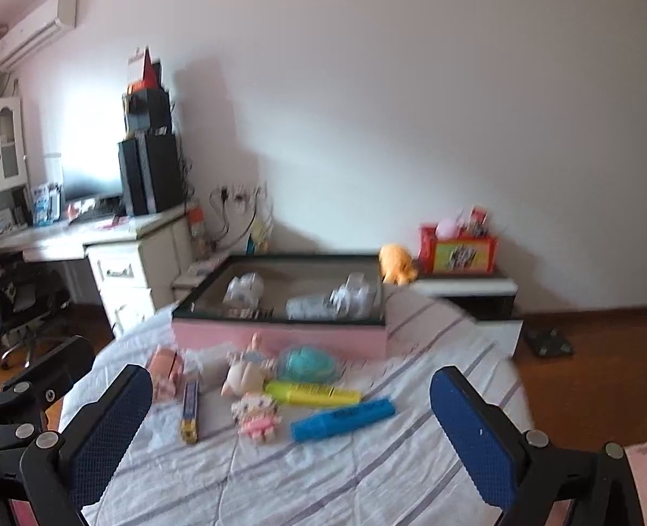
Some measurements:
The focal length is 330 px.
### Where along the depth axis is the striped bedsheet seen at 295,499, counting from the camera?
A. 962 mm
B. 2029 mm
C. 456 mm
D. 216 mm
D.

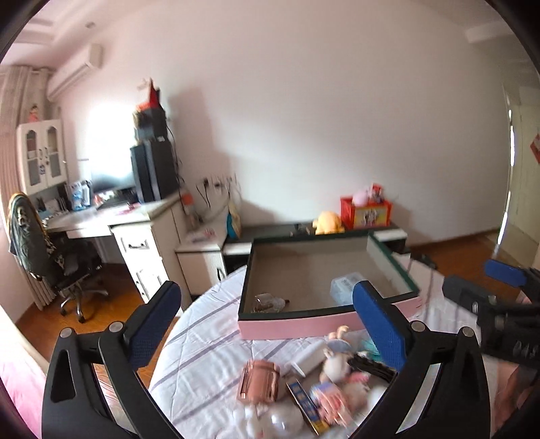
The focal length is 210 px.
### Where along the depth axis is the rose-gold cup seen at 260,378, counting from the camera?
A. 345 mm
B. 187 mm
B.

